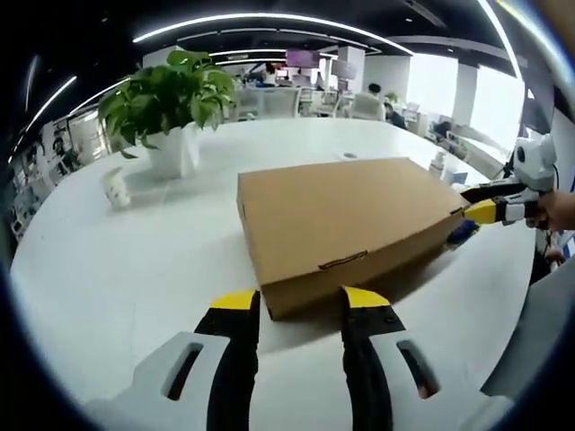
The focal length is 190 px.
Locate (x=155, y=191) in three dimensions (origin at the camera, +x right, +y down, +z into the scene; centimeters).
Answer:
(-32.9, -3.9, 35.9)

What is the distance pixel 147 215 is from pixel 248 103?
2.188 meters

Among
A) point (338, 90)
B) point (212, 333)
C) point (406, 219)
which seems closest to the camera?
point (212, 333)

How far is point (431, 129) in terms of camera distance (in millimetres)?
3493

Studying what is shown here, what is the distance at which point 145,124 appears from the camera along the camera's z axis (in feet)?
0.895

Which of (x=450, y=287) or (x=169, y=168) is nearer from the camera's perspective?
(x=450, y=287)

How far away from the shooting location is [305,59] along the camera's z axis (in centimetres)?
257.1

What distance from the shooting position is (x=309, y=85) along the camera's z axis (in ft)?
9.629

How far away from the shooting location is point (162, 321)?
0.150 meters

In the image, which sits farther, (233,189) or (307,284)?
(233,189)

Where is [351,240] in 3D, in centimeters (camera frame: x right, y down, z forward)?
(4.5, 2.5, 14.6)

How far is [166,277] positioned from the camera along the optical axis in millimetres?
199

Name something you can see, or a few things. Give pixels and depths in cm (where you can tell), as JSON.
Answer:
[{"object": "small white cup", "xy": [115, 188]}, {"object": "potted green plant", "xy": [171, 108], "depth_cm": 28.8}, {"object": "brown cardboard shoe box", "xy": [341, 224], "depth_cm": 16.1}, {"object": "white table", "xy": [125, 269]}]

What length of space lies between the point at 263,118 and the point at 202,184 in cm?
171.3

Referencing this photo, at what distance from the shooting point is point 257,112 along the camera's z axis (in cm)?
181.2

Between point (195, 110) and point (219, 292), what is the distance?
302 mm

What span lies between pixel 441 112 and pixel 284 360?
5655 mm

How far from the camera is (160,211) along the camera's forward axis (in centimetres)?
30.5
